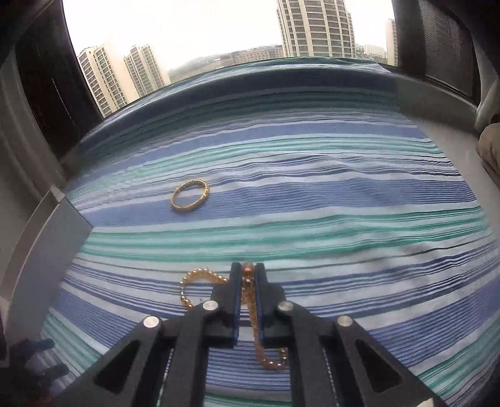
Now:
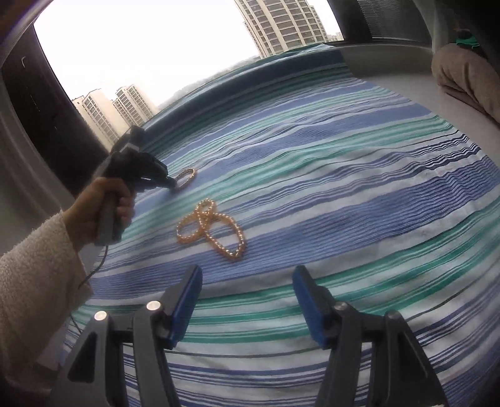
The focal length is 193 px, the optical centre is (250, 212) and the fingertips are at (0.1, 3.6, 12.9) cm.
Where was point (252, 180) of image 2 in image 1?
[292, 246]
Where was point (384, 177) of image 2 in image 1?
[431, 288]
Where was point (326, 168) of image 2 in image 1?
[383, 263]
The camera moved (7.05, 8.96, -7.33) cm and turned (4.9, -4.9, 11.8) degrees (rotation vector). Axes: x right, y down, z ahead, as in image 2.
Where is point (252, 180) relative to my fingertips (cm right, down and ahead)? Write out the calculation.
Match in image 1: (292, 246)
Lens distortion: small
Without the rotation = (292, 246) rotated by (-4.9, 4.9, -11.8) degrees = (319, 253)
Shift in y = 253 − 180 = 73 px
Pixels from centre = 253 − 212 = 41 px
Depth = (focal length × move down − pixels from centre × move ahead) / shift = (193 × 8.96 − 41 × (-7.33)) / 73 = (1729.28 − (-300.53)) / 73 = 2029.81 / 73 = 27.8 cm
Right of the camera = (x − centre x) × depth / focal length = (252 − 250) × 27.8 / 193 = 0.3 cm
Down from the camera = (y − centre y) × depth / focal length = (180 − 212) × 27.8 / 193 = -4.6 cm
From the fingertips = (right, down, depth) − fingertips = (0.3, -4.6, 27.8) − (0.1, 3.6, 12.9) = (0.2, -8.2, 14.9) cm
Between the fingers? no
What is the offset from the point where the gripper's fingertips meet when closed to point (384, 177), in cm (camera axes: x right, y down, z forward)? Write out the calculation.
Match in image 1: (431, 288)
Lens distortion: too large to triangulate
Estimated depth ≈ 17.1 cm
Right of the camera ≈ 14.7 cm
Down from the camera ≈ -3.9 cm
From the fingertips = (right, down, depth) − fingertips = (14.7, -3.9, 17.1) − (0.1, 3.6, 12.9) = (14.6, -7.5, 4.2) cm
Between the fingers? no
